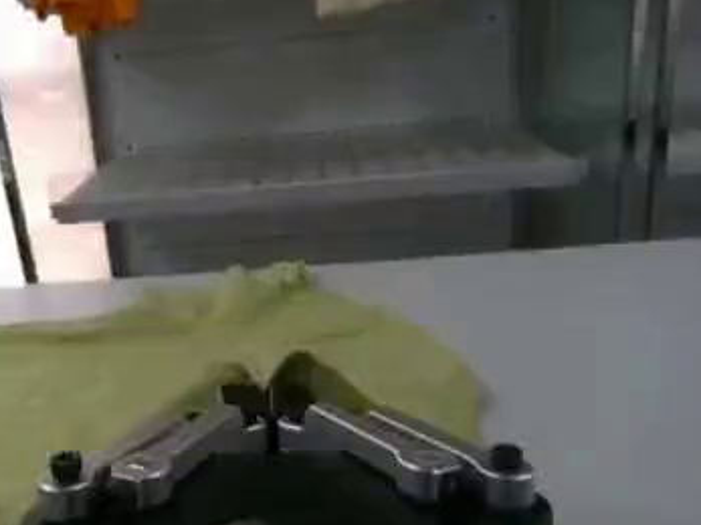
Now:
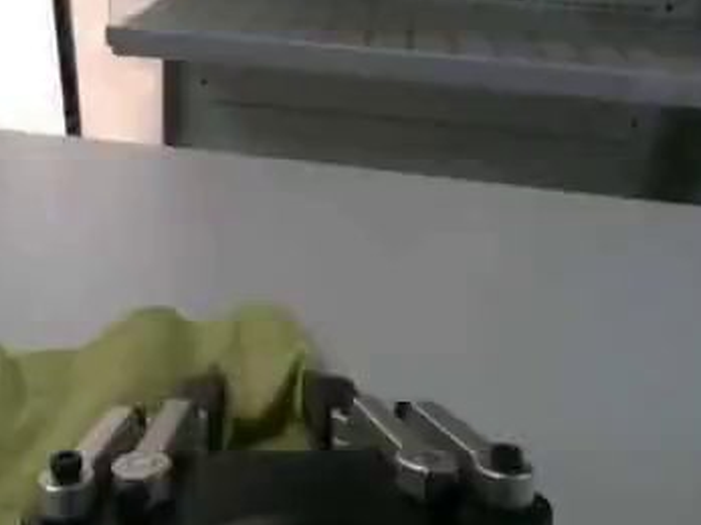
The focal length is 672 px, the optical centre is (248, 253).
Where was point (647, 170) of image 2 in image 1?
[516, 243]
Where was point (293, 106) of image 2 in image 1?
[219, 240]
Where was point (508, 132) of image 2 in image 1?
[397, 232]
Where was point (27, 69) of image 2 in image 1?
out of view
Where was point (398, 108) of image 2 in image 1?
[305, 227]
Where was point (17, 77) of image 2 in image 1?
out of view
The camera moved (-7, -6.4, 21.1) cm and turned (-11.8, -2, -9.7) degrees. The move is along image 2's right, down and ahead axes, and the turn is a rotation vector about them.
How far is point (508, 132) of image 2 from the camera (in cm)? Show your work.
Match in image 1: (397, 232)
Lens distortion: small
Corrected for the turn = (397, 232) rotated by (11.8, 2, 9.7) degrees = (439, 119)
Disparity in x = 439 - 508 = -69 px
Pixels from centre = 439 - 248 = 191 px
Depth = (focal length · move right - pixels from centre · move ahead) / disparity = (672 · (-7) - 191 · 21.1) / (-69) = (-4704 - 4030.1) / (-69) = -8734.1 / (-69) = 126.6 cm
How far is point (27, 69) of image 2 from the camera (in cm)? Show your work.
Match in image 1: out of view, so can't triangulate
Estimated depth ≈ 170.1 cm
